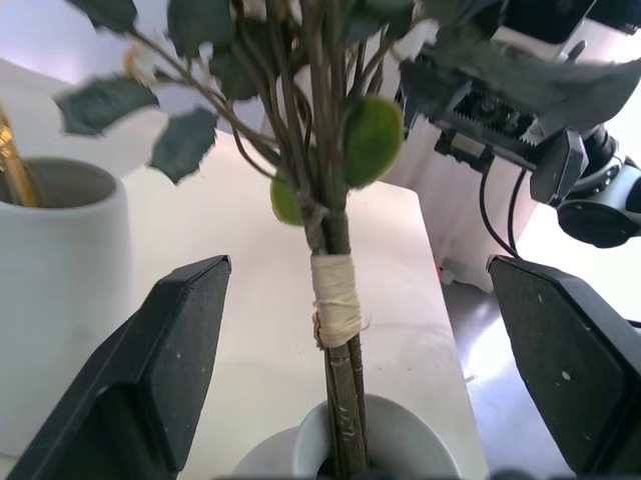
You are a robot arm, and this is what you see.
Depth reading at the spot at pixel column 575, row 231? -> about 14.0 inches
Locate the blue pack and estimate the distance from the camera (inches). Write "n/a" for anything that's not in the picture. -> n/a
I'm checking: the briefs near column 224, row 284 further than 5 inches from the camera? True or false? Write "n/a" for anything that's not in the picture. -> n/a
